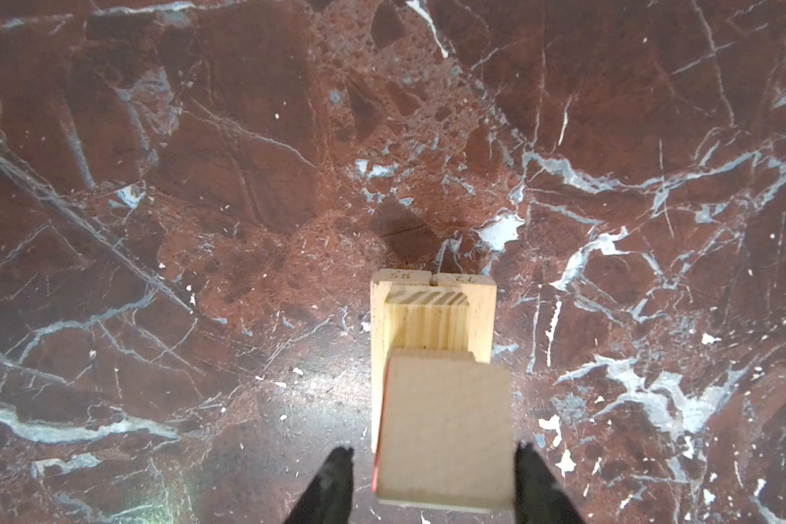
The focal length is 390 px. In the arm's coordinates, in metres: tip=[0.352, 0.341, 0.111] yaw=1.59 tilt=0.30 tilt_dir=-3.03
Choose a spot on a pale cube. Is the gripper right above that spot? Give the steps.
Pale cube: at (443, 429)
Spot straight below the gripper: (424, 466)
Gap right in the image ≈ 0.004 m
Gap up in the image ≈ 0.006 m
Image right, in the arm's axes = (cos(yaw), sin(yaw)) = (cos(1.59), sin(1.59)) = (-0.019, 1.000)
Image up, in the arm's axes = (-sin(yaw), cos(yaw)) = (-1.000, -0.019)
Move = gap right × image right + gap up × image up = 0.004 × (-0.019, 1.000) + 0.006 × (-1.000, -0.019) = (-0.006, 0.004) m
Target = tip + move = (0.352, 0.341) + (-0.006, 0.004) = (0.346, 0.345) m
Distance to move = √((-0.006)² + 0.004²) = 0.007 m
Lined up (within 0.02 m)? 0.007 < 0.02, so yes
